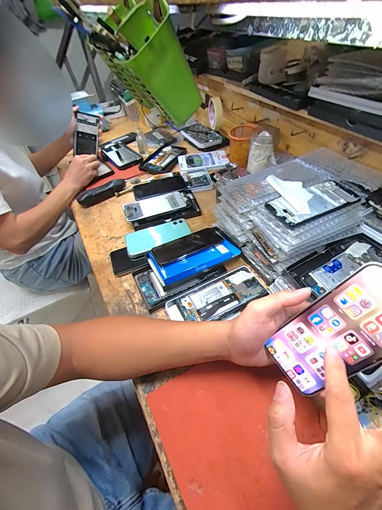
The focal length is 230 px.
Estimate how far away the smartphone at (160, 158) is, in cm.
78.3
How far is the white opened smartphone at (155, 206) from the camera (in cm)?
60.9
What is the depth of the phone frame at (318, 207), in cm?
40.6
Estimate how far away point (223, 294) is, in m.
0.421
